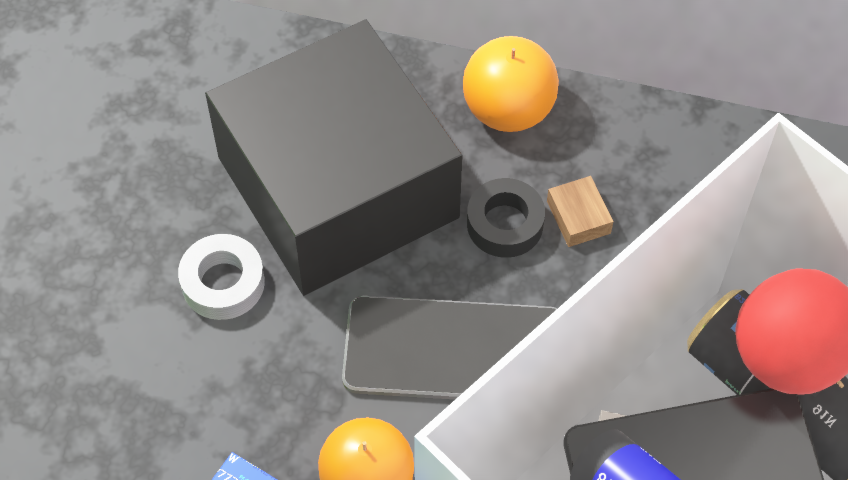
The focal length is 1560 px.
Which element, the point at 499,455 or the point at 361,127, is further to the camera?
the point at 361,127

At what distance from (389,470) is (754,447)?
230mm

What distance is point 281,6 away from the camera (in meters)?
1.78

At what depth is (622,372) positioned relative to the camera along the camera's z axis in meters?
1.06

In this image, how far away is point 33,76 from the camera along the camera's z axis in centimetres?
121.0

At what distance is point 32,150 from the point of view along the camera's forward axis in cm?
117.6

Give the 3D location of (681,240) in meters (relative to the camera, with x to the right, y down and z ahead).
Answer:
(0.156, 0.000, 0.943)

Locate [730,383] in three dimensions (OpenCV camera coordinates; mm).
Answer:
(191, 90, 972)

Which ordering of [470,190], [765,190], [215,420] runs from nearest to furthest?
[765,190]
[215,420]
[470,190]

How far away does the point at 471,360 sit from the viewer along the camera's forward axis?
42.54 inches

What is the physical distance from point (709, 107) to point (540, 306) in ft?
0.73

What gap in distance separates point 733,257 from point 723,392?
3.69 inches

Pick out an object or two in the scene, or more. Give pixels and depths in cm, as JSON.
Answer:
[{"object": "box", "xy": [336, 155], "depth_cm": 107.1}]

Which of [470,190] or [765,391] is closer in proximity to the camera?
[765,391]

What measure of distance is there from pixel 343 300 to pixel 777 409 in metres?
0.33

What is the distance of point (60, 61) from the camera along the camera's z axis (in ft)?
3.99

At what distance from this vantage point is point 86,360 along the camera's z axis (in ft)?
3.57

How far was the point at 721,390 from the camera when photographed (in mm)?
1075
